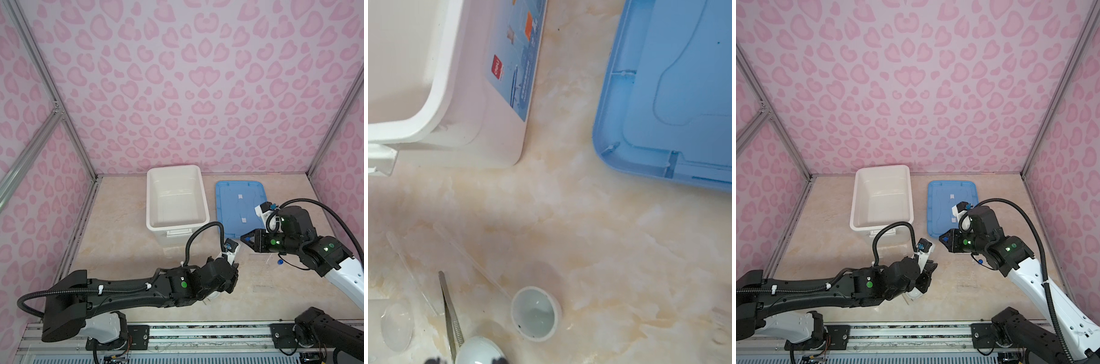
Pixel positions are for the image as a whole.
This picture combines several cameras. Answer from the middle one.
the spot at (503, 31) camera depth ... 28.5cm.
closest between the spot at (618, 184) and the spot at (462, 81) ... The spot at (462, 81).
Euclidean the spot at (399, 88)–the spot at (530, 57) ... 19.8cm.
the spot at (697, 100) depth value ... 30.8cm.
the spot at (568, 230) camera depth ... 32.3cm.
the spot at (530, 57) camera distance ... 35.0cm.
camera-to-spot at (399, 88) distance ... 40.7cm.
